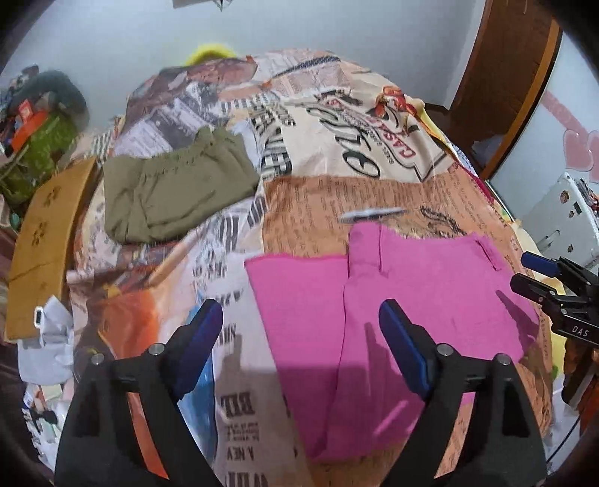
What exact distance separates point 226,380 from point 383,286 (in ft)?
0.474

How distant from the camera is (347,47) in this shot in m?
1.125

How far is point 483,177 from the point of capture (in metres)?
1.089

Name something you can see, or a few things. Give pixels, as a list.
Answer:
- pink pants (404, 300)

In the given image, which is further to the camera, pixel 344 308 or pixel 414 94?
pixel 414 94

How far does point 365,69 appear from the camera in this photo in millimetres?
507

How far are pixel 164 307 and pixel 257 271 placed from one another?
0.539 ft

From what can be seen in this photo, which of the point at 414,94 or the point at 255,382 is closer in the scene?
the point at 255,382

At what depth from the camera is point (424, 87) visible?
1.537 metres

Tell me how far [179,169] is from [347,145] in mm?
283

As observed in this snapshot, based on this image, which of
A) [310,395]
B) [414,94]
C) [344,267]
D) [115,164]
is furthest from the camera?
[414,94]

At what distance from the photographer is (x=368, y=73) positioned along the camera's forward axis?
497 millimetres

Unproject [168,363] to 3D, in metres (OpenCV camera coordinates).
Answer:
(-0.046, 0.042, 0.062)

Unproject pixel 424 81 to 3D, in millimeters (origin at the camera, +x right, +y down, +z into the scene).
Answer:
(1123, -1448, 1481)

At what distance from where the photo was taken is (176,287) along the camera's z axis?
25.7 cm

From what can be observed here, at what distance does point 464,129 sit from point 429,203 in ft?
6.868

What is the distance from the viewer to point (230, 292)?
20.4 centimetres

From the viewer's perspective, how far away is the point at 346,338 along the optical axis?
0.473ft
